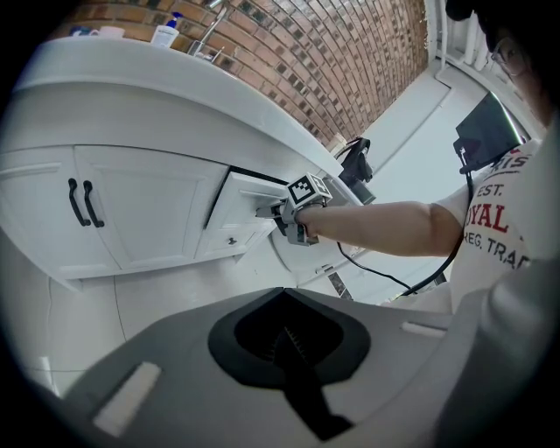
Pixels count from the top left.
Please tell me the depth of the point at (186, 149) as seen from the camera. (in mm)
195

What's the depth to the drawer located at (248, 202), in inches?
15.2

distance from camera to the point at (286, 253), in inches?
43.3

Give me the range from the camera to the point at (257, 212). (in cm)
36.6

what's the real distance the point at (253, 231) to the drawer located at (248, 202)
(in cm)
22.4

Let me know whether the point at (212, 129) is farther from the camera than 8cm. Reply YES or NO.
YES

